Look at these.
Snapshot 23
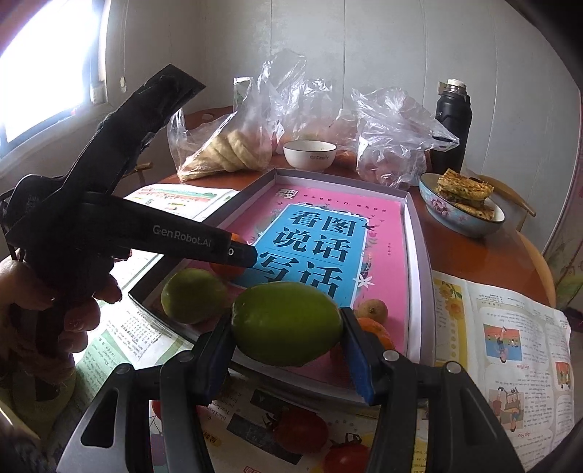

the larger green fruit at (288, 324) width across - 0.05 m
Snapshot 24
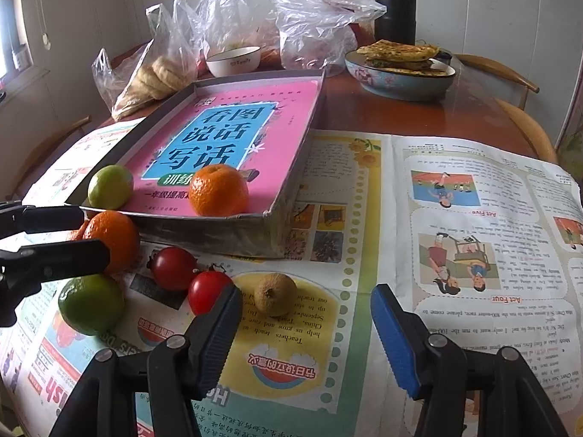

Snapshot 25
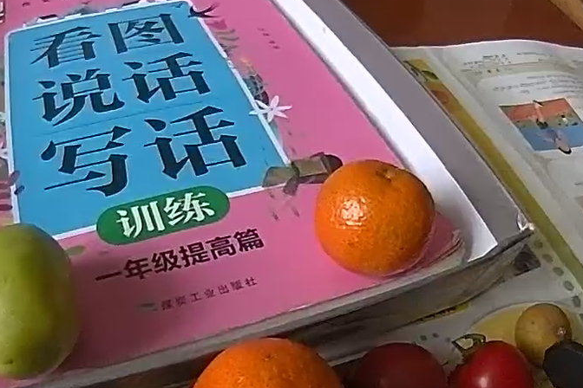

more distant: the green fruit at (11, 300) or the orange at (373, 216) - the orange
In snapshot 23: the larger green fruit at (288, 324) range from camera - 0.09 m
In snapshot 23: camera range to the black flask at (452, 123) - 0.37 m
